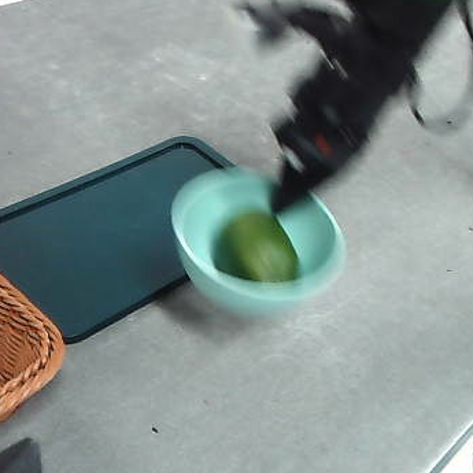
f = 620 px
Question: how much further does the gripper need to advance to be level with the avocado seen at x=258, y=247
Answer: 360 mm.

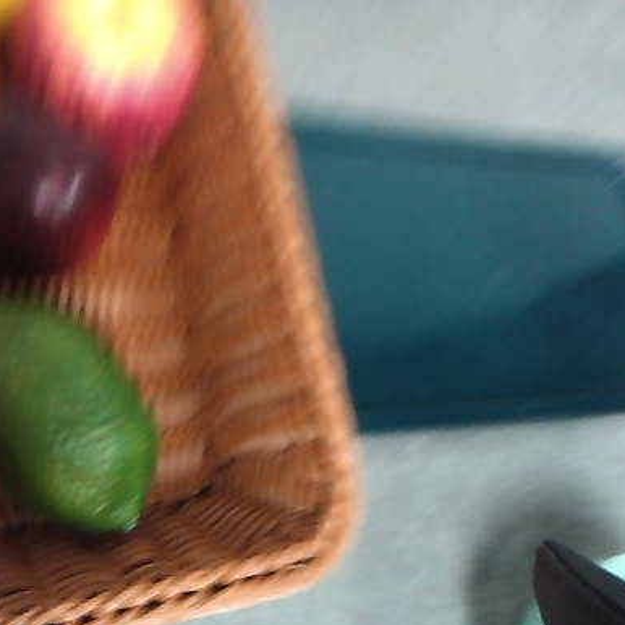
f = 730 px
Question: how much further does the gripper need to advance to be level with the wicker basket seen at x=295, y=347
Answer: 151 mm.

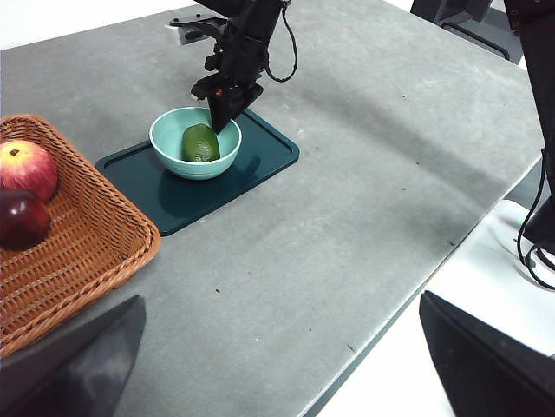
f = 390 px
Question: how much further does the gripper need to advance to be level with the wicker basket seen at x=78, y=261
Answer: 286 mm.

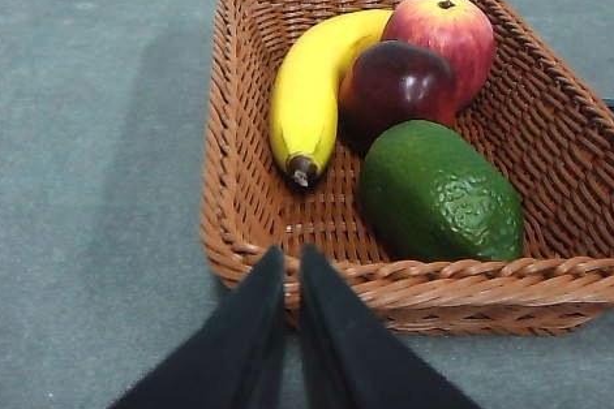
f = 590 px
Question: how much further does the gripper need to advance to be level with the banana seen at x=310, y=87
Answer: 202 mm.

